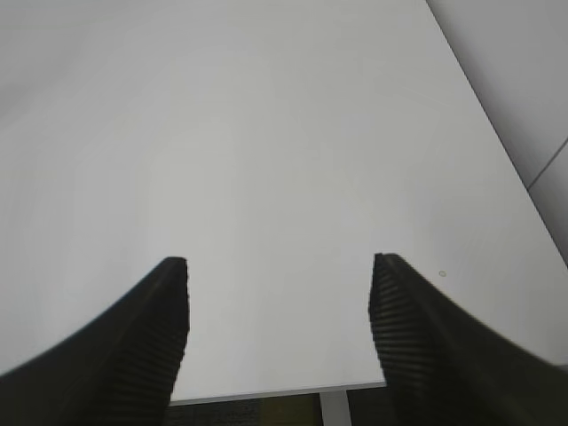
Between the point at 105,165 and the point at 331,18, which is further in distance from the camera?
the point at 331,18

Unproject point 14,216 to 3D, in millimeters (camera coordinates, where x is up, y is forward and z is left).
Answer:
(-19, 433, 268)

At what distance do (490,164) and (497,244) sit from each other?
0.370 ft

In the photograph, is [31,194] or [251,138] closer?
[31,194]

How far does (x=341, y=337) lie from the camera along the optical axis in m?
0.383

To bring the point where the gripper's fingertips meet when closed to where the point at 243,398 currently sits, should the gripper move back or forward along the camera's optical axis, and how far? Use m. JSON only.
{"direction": "forward", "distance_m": 0.234}

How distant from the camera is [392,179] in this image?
499 millimetres

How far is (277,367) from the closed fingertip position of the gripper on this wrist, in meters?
0.268

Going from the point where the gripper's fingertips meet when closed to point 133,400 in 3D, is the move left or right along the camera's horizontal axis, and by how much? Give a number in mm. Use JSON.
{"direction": "left", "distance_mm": 26}

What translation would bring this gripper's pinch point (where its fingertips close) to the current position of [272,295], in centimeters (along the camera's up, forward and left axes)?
(-6.5, 28.1, 1.2)

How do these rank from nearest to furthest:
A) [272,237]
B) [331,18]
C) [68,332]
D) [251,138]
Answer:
[68,332] → [272,237] → [251,138] → [331,18]

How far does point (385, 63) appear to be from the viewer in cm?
62.7

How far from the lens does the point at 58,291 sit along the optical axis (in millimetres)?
388

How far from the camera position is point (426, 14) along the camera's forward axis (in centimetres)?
71.1

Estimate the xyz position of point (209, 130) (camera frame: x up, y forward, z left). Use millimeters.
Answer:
(82, 530, 94)

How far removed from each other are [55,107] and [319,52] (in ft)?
1.186

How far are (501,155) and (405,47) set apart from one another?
9.08 inches

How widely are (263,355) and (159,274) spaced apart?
0.949ft

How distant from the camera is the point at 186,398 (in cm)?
34.5

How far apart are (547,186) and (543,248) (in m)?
0.088

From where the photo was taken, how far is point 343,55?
2.086 feet

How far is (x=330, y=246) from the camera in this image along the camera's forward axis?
1.442 ft

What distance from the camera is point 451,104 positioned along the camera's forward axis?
22.87 inches

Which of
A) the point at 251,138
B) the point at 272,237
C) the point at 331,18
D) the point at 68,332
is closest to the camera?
the point at 68,332

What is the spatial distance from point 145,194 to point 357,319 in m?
0.250

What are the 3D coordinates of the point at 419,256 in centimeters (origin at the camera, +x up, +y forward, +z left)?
(-6.0, 43.8, -13.3)

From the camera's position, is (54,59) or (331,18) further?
(331,18)
